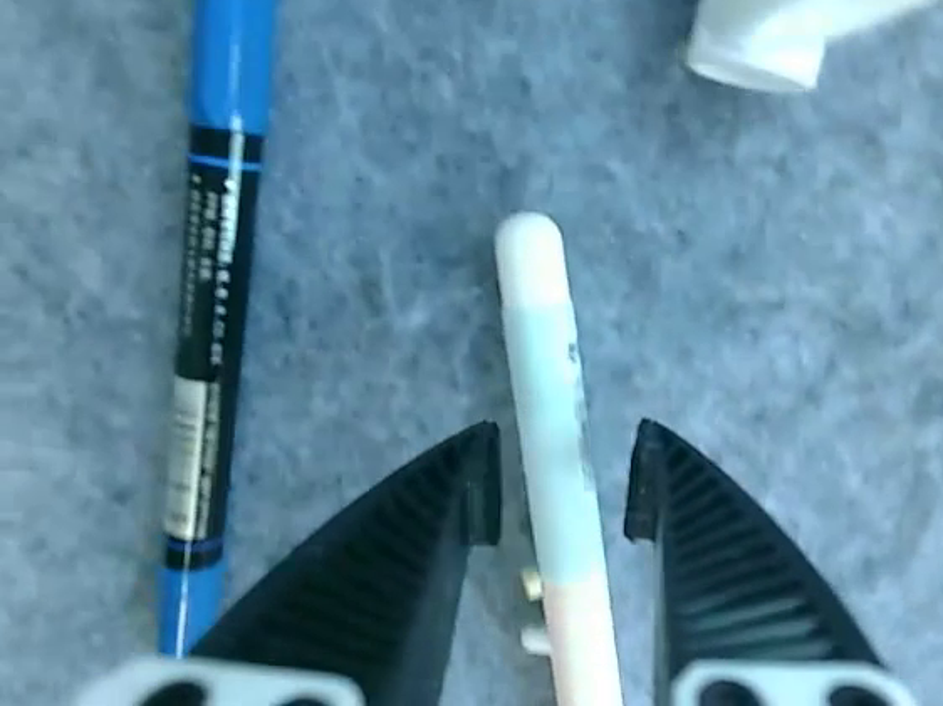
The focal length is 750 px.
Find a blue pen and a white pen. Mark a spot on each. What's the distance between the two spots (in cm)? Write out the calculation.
Blue pen: pixel (215, 237), depth ≈ 11.8 cm
White pen: pixel (551, 404), depth ≈ 12.4 cm
Offset in the image plane ≈ 5.9 cm
Depth offset = 12.4 - 11.8 = 0.6 cm
Straight-line distance = √(offset in the image plane² + depth offset²) = √(5.9² + 0.6²) = 5.9 cm
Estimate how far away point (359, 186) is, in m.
0.129
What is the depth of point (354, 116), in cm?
12.7
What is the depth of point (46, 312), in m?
0.130
